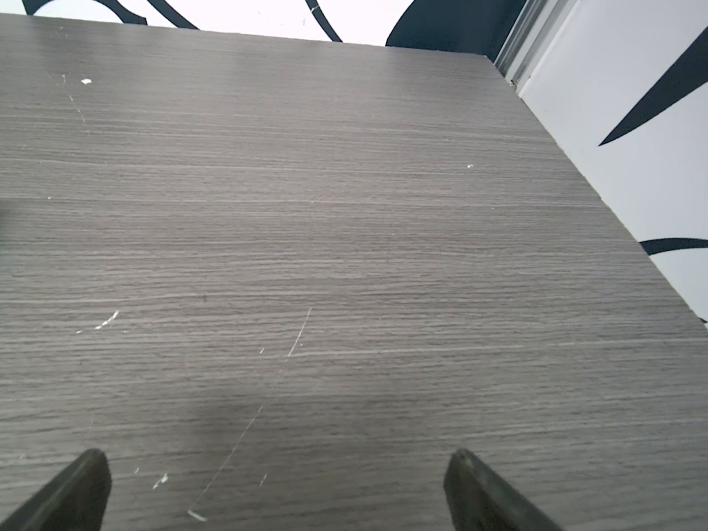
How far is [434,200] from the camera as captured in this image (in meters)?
0.256

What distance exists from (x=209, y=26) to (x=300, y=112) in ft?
0.583

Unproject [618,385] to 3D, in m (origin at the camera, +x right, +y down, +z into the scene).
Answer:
(0.130, 0.057, 0.201)

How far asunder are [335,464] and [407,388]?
0.154 ft

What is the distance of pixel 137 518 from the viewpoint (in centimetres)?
10.8

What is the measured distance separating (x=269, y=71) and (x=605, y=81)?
12.43 inches

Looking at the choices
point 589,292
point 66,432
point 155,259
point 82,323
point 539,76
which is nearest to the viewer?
point 66,432

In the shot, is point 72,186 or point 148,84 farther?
point 148,84

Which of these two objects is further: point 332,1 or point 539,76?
point 539,76

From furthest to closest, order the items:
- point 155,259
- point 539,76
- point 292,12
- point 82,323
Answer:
point 539,76
point 292,12
point 155,259
point 82,323

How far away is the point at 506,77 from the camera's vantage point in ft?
1.484

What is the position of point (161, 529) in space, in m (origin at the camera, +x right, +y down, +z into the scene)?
(-0.068, 0.087, 0.109)

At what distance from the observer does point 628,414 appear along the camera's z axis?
0.192m

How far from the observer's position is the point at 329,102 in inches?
12.02

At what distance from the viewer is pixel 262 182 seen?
0.223 m

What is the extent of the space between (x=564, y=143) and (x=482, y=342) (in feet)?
0.967

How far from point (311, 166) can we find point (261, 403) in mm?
160

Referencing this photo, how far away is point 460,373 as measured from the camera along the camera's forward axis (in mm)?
179

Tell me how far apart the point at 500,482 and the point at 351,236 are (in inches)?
5.83

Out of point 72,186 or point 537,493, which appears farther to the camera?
point 72,186

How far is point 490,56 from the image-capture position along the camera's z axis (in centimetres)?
45.1

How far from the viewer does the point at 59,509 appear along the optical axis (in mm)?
54

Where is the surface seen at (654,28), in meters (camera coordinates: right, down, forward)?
(0.241, -0.183, 0.340)
